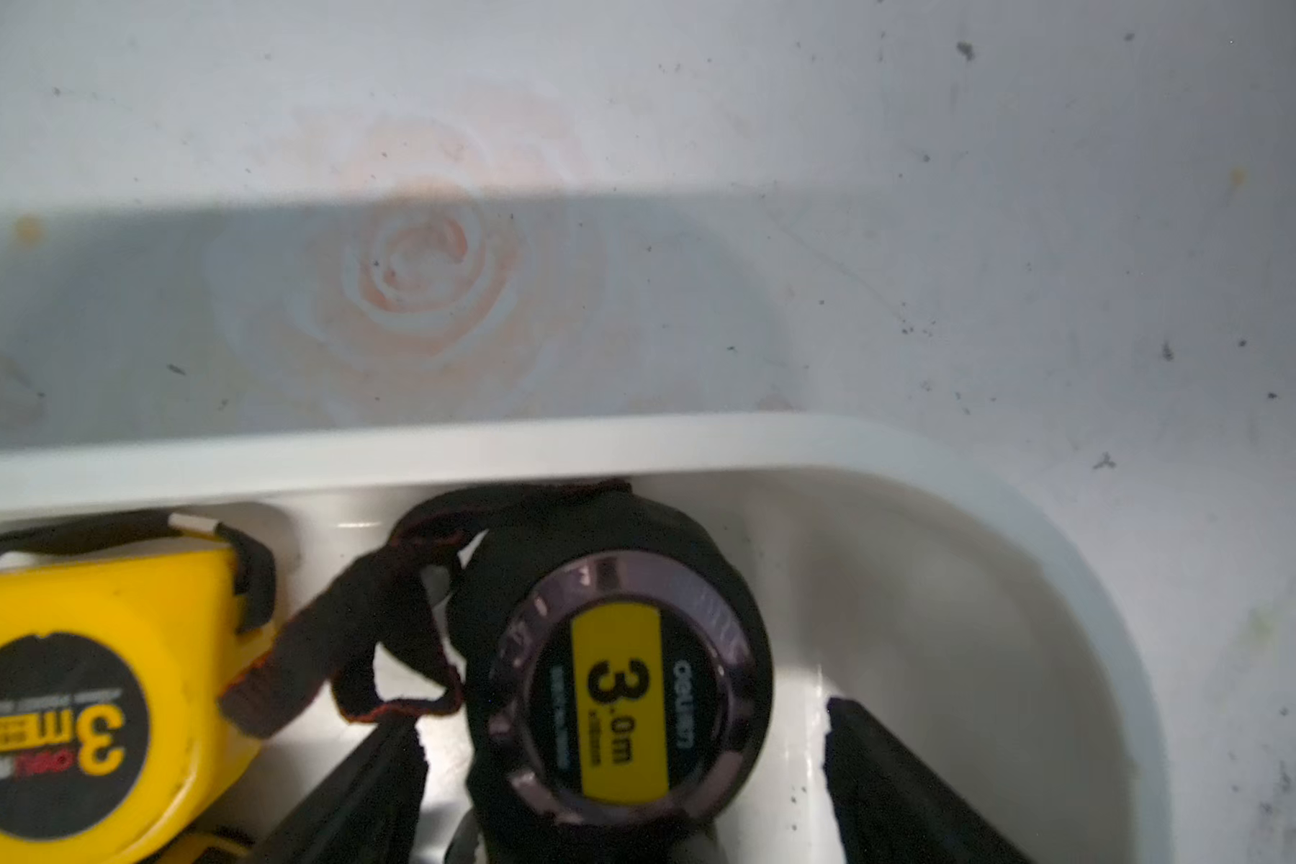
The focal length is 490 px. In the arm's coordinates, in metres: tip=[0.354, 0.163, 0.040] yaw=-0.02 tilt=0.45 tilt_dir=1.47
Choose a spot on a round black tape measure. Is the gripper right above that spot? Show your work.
Round black tape measure: at (625, 673)
Going straight down, the gripper lands at: (610, 720)
Offset right in the image ≈ 0.003 m
Offset up in the image ≈ 0.015 m
Image right, in the arm's axes = (cos(yaw), sin(yaw)) = (cos(-0.02), sin(-0.02)) = (1.000, -0.020)
Image up, in the arm's axes = (-sin(yaw), cos(yaw)) = (0.020, 1.000)
Move = offset right * image right + offset up * image up = 0.003 * (1.000, -0.020) + 0.015 * (0.020, 1.000) = (0.003, 0.015) m
Target = tip + move = (0.354, 0.163) + (0.003, 0.015) = (0.357, 0.178) m
Length of the move = sqrt(0.003^2 + 0.015^2) = 0.015 m
Lined up (within 0.02 m)? 0.015 < 0.02, so yes
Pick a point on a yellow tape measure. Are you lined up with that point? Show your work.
Yellow tape measure: at (63, 673)
Going straight down, the gripper lands at: (610, 720)
Offset right in the image ≈ -0.099 m
Offset up in the image ≈ 0.012 m
Image right, in the arm's axes = (cos(yaw), sin(yaw)) = (cos(-0.02), sin(-0.02)) = (1.000, -0.020)
Image up, in the arm's axes = (-sin(yaw), cos(yaw)) = (0.020, 1.000)
Move = offset right * image right + offset up * image up = -0.099 * (1.000, -0.020) + 0.012 * (0.020, 1.000) = (-0.099, 0.014) m
Target = tip + move = (0.354, 0.163) + (-0.099, 0.014) = (0.255, 0.177) m
Length of the move = sqrt((-0.099)^2 + 0.014^2) = 0.100 m
Lined up (within 0.02 m)? 0.100 >= 0.02, so no
